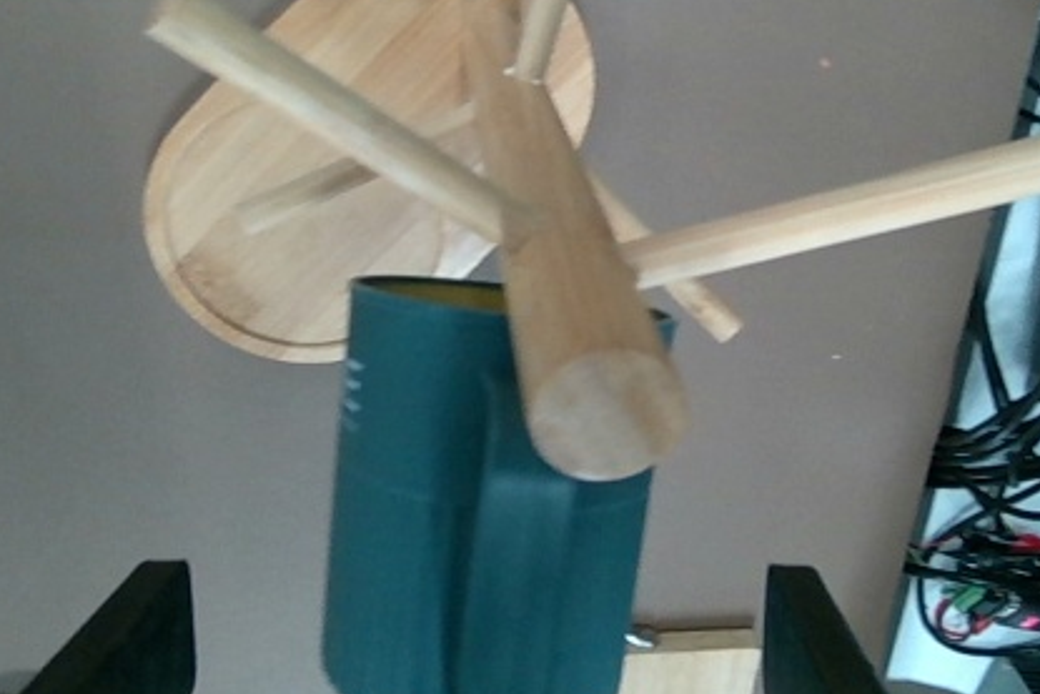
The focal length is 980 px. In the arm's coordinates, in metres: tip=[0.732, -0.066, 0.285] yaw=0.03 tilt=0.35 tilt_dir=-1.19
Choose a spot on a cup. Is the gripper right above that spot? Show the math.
Cup: at (484, 567)
Spot straight below the gripper: (471, 551)
Gap right in the image ≈ 0.003 m
Gap up in the image ≈ -0.003 m
Image right, in the arm's axes = (cos(yaw), sin(yaw)) = (cos(0.03), sin(0.03)) = (1.000, 0.030)
Image up, in the arm's axes = (-sin(yaw), cos(yaw)) = (-0.030, 1.000)
Move = gap right × image right + gap up × image up = 0.003 × (1.000, 0.030) + (-0.003) × (-0.030, 1.000) = (0.003, -0.003) m
Target = tip + move = (0.732, -0.066) + (0.003, -0.003) = (0.735, -0.069) m
Length of the move = √(0.003² + (-0.003)²) = 0.004 m
Lined up (within 0.02 m)? 0.004 < 0.02, so yes
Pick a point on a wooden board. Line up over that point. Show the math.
Wooden board: at (377, 18)
Spot straight below the gripper: (471, 551)
Gap right in the image ≈ -0.019 m
Gap up in the image ≈ 0.053 m
Image right, in the arm's axes = (cos(yaw), sin(yaw)) = (cos(0.03), sin(0.03)) = (1.000, 0.030)
Image up, in the arm's axes = (-sin(yaw), cos(yaw)) = (-0.030, 1.000)
Move = gap right × image right + gap up × image up = -0.019 × (1.000, 0.030) + 0.053 × (-0.030, 1.000) = (-0.021, 0.052) m
Target = tip + move = (0.732, -0.066) + (-0.021, 0.052) = (0.711, -0.014) m
Length of the move = √((-0.021)² + 0.052²) = 0.056 m
Lined up before the move (within 0.02 m)? 0.056 ≥ 0.02, so no
